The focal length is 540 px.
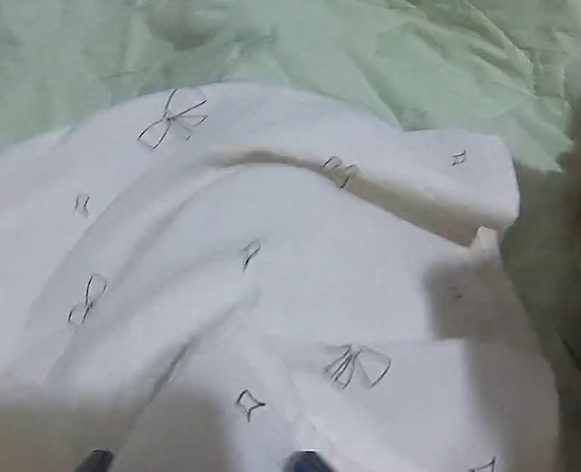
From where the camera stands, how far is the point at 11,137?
1.136 ft

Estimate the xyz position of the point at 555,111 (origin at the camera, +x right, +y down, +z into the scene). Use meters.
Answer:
(0.168, -0.083, 0.309)

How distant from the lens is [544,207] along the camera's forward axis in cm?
26.8

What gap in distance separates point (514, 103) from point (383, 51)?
0.282ft

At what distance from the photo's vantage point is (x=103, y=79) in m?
0.397

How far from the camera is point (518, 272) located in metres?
0.250

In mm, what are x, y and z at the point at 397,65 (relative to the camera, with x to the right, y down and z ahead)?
(67, -106, 320)

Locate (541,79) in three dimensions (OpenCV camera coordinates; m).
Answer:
(0.167, -0.108, 0.324)

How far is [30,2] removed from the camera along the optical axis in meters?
0.410

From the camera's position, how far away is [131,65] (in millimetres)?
397

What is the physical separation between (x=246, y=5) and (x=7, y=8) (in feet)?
0.750

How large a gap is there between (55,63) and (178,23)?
10.5 centimetres

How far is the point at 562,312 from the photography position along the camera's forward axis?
0.781 ft

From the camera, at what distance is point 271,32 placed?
32.0 centimetres

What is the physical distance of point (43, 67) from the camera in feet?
1.270
